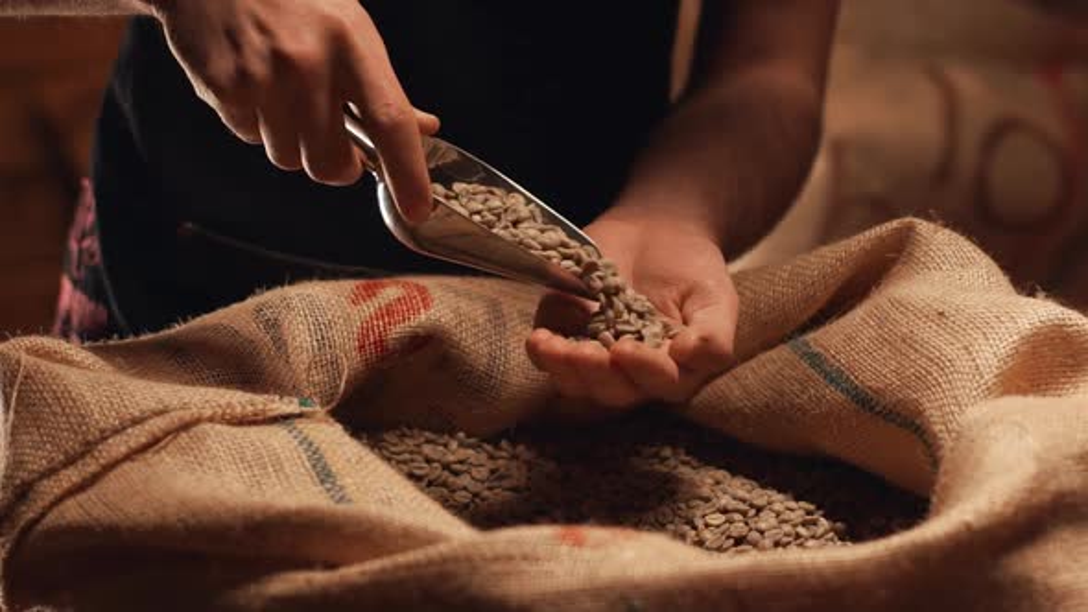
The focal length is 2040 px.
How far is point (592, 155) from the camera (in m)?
1.596
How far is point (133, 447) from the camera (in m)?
1.135
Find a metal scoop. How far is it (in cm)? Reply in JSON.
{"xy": [463, 229], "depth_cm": 127.1}
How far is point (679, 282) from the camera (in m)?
1.391
